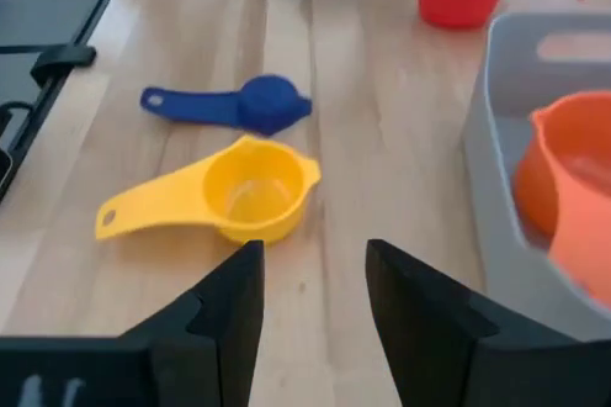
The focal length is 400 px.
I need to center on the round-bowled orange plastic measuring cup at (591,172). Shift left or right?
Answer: right
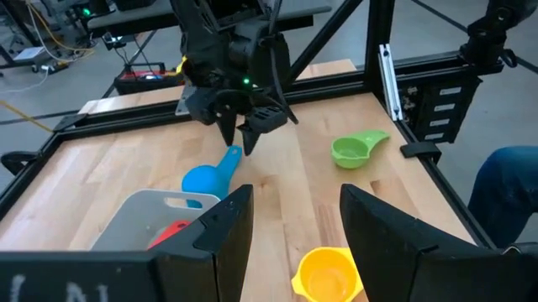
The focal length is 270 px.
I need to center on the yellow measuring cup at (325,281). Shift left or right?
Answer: right
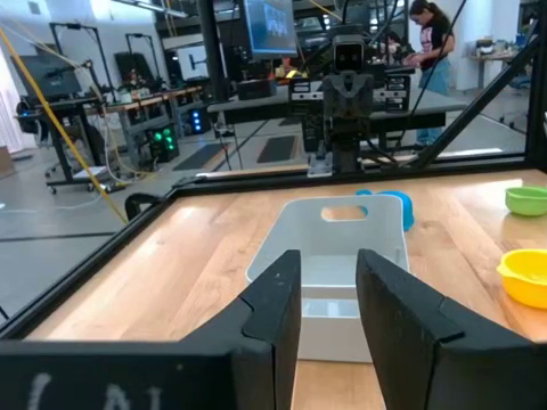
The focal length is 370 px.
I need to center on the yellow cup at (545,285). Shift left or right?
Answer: right
